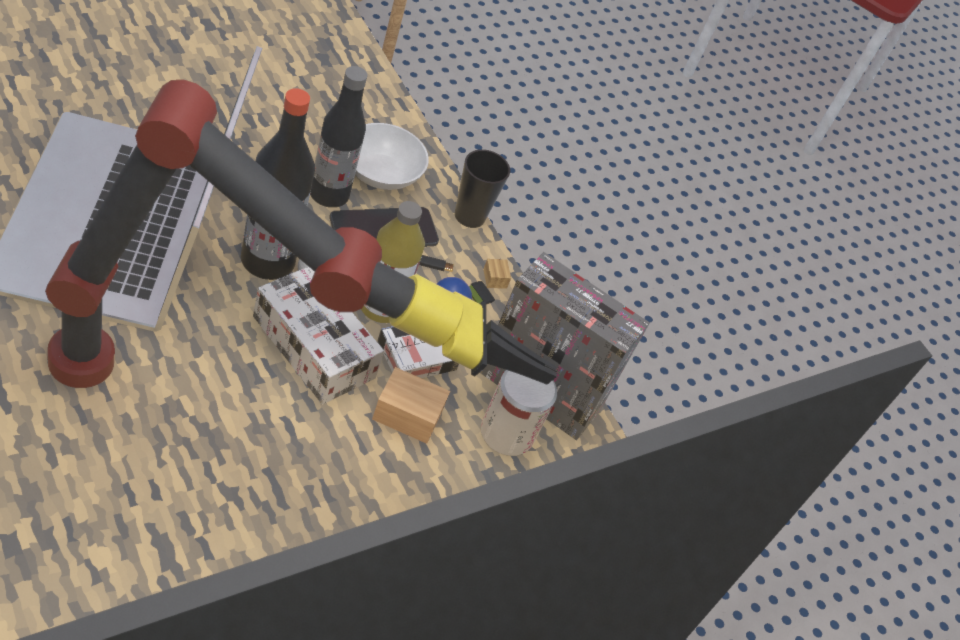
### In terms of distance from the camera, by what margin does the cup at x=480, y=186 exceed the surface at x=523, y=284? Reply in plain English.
Relative to the camera, the cup at x=480, y=186 is deeper than the surface at x=523, y=284 by 0.24 m.

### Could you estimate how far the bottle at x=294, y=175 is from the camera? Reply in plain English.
Looking through the camera, the bottle at x=294, y=175 is about 1.58 m away.

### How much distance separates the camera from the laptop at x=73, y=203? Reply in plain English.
The laptop at x=73, y=203 has a depth from the camera of 1.70 m.

